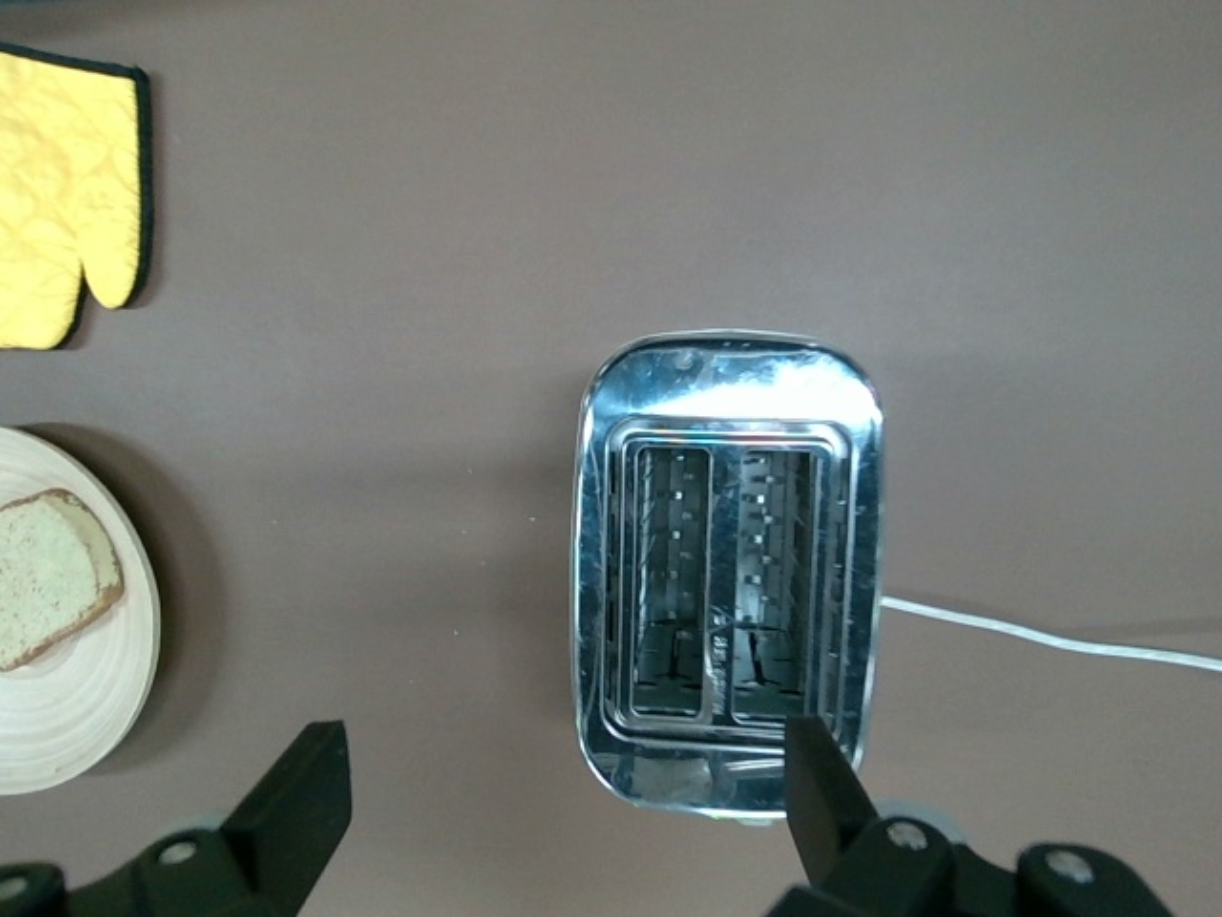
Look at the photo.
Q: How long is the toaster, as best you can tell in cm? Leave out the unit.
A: 24.5
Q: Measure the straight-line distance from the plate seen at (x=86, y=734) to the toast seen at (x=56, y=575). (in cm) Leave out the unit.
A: 13.2
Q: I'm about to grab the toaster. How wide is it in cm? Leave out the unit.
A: 15.1
